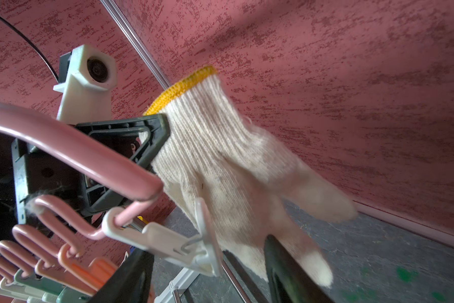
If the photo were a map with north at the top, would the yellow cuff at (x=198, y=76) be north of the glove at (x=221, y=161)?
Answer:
yes
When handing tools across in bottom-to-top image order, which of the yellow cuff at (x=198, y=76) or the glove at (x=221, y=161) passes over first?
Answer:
the glove
